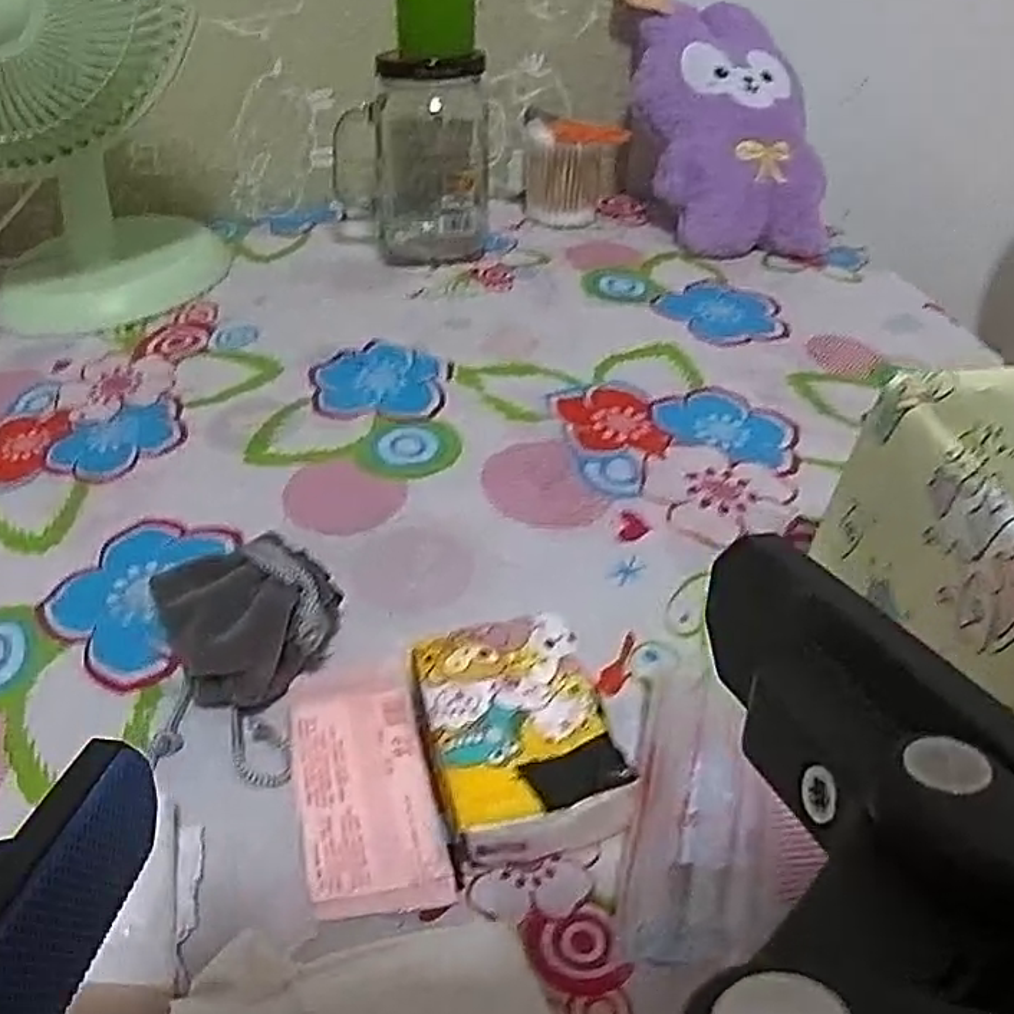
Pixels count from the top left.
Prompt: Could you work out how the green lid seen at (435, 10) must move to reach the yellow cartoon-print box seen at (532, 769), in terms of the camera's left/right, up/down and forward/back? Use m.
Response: right by 0.050 m, down by 0.376 m, back by 0.252 m

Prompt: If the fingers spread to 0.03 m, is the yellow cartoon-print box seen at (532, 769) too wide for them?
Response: yep

